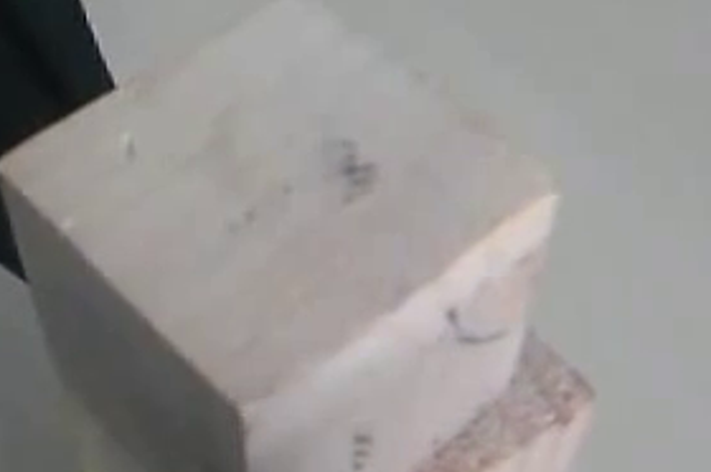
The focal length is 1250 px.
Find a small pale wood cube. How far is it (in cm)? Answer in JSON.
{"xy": [283, 247], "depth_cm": 11.5}
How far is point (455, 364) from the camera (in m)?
0.13
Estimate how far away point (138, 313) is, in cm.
11.2
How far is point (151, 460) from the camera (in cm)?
13.7
